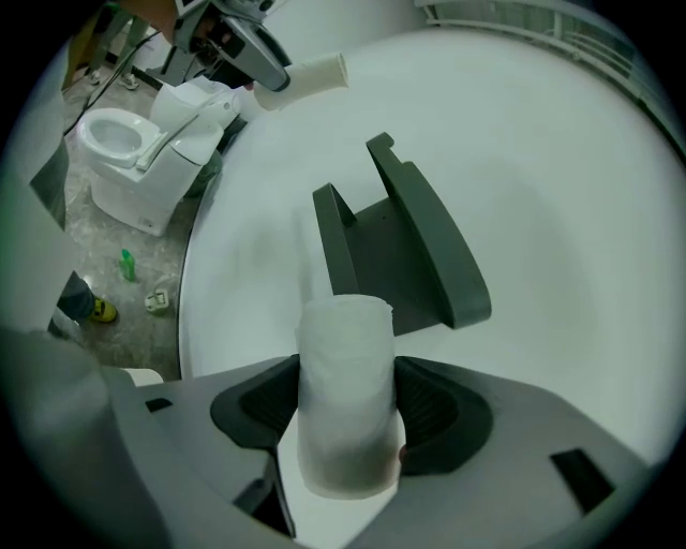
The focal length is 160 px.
<question>Estimate the camera's range to the spot at (253, 186). Spell it out.</question>
<answer>forty-four centimetres</answer>
<question>Taking 110 centimetres as the threshold, is the spot at (205, 267) beyond it from the camera? (yes/no)</question>
<answer>no</answer>
<question>Let me know the depth of the spot at (378, 361). Spell it out.</question>
<answer>nine centimetres</answer>
<question>The spot at (359, 241) vs the spot at (370, 368), which is nearer the lens?</question>
<answer>the spot at (370, 368)</answer>
<question>In terms of distance from the camera, does the spot at (462, 338) exceed the spot at (461, 297)? (yes/no)</question>
<answer>yes</answer>
<question>How far is the spot at (253, 186) to the spot at (378, 361)? Spell it out.</question>
<answer>fifty-seven centimetres</answer>
<question>What distance is there between the spot at (461, 297) and the spot at (359, 241)? Spell it out.</question>
<answer>sixteen centimetres</answer>
